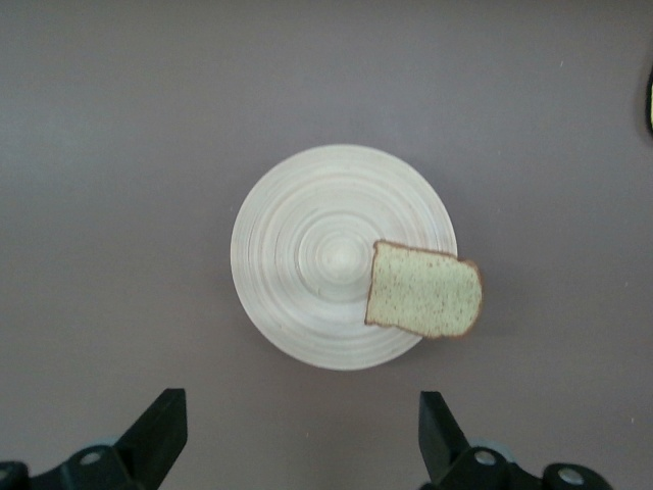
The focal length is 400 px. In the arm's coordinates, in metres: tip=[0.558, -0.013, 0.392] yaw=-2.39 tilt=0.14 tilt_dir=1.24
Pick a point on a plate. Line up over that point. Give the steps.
Plate: at (307, 256)
Going straight down, the gripper lands at: (357, 250)
Gap right in the picture ≈ -0.070 m
Gap up in the picture ≈ -0.009 m
Picture right, in the arm's axes = (cos(yaw), sin(yaw)) = (cos(-2.39), sin(-2.39)) = (-0.731, -0.683)
Picture up, in the arm's axes = (-sin(yaw), cos(yaw)) = (0.683, -0.731)
Move = gap right × picture right + gap up × picture up = -0.070 × (-0.731, -0.683) + (-0.009) × (0.683, -0.731) = (0.045, 0.054) m
Target = tip + move = (0.558, -0.013) + (0.045, 0.054) = (0.603, 0.041) m
Distance to move = √(0.045² + 0.054²) = 0.070 m
Lined up already (within 0.02 m)? 0.070 ≥ 0.02, so no
